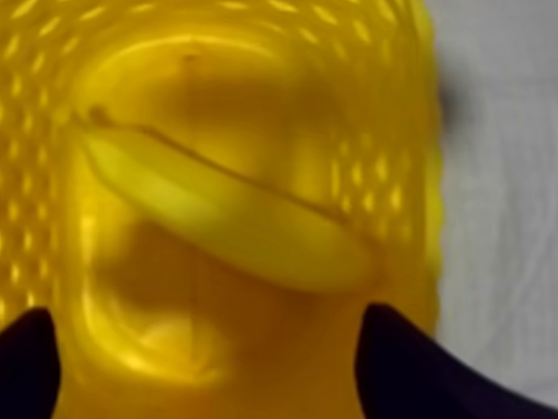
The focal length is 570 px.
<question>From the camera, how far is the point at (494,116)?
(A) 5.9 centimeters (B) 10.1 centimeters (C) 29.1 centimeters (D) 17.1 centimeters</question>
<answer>(C)</answer>
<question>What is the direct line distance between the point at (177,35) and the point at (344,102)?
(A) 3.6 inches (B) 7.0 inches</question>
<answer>(A)</answer>
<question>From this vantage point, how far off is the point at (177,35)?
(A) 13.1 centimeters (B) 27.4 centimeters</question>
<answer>(B)</answer>
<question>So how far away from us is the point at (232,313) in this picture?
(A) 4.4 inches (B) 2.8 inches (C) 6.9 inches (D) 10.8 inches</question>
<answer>(D)</answer>
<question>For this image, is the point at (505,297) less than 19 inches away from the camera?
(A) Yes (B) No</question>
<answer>(A)</answer>
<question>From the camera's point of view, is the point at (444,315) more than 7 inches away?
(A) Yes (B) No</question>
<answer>(A)</answer>
